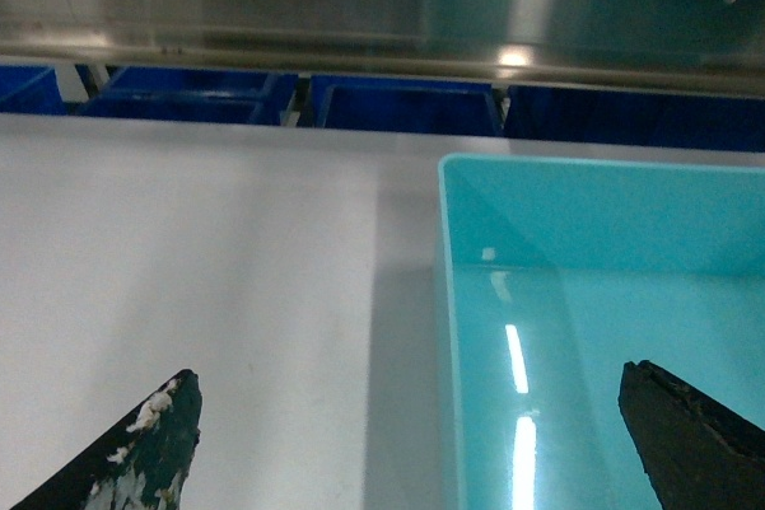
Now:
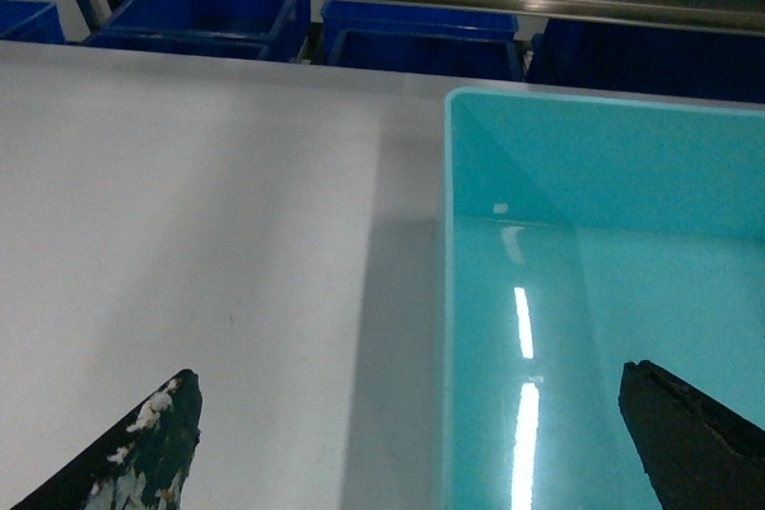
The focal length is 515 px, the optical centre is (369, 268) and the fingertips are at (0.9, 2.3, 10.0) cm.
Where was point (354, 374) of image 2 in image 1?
[366, 413]
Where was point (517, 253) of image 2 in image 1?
[506, 295]
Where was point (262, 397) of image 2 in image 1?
[281, 436]
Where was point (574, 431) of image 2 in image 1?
[570, 457]
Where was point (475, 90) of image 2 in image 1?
[466, 156]
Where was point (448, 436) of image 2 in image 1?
[461, 464]
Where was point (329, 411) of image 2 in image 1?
[345, 448]
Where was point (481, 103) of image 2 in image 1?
[472, 167]
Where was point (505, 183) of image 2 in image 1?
[494, 234]
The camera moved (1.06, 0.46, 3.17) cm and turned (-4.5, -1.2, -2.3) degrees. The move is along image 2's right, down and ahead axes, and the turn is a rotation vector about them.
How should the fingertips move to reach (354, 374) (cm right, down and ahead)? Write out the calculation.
Match in image 1: (366, 413)
Lens distortion: small
Corrected for the turn = (366, 413) rotated by (4.5, 1.2, 2.3) degrees = (372, 370)
Parallax in x = 372 - 354 = 18 px
Pixels from centre = 372 - 369 = 3 px
Depth = (focal length * move right - pixels from centre * move ahead) / parallax = (515 * 1.06 - 3 * 3.17) / 18 = (545.9 - 9.51) / 18 = 536.39 / 18 = 29.8 cm
Right of the camera = (x - centre x) * depth / focal length = (354 - 369) * 29.8 / 515 = -0.9 cm
Down from the camera = (y - centre y) * depth / focal length = (374 - 268) * 29.8 / 515 = 6.1 cm
From the fingertips = (right, down, depth) - fingertips = (-0.9, 6.1, 29.8) - (0.9, 2.3, 10.0) = (-1.8, 3.8, 19.8) cm
Between the fingers? no
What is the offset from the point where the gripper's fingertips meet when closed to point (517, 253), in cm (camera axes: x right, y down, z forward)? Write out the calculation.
Match in image 1: (506, 295)
Lens distortion: small
Corrected for the turn = (506, 295) rotated by (4.5, 1.2, 2.3) degrees = (517, 260)
Parallax in y = 260 - 253 = 7 px, too small to triangulate
Estimated depth ~ 33.6 cm
Right of the camera = (x - centre x) * depth / focal length = (517 - 369) * 33.6 / 515 = 9.7 cm
Down from the camera = (y - centre y) * depth / focal length = (253 - 268) * 33.6 / 515 = -1.0 cm
From the fingertips = (right, down, depth) - fingertips = (9.7, -1.0, 33.6) - (0.9, 2.3, 10.0) = (8.8, -3.3, 23.6) cm
Between the fingers? no
